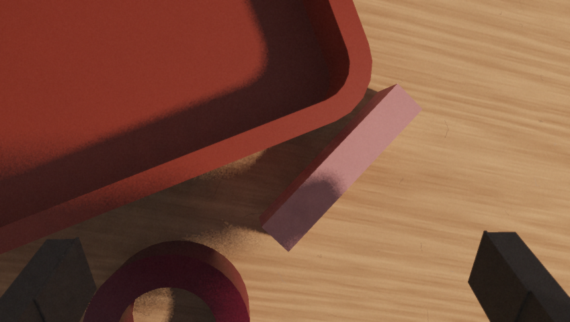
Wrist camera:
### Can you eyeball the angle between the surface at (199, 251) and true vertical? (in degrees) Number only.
0

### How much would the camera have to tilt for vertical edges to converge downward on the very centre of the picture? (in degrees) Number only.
7

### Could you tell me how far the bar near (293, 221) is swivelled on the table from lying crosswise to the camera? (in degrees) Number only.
46

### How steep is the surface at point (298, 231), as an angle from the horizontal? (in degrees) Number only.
0

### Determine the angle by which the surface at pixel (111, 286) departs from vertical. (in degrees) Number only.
90

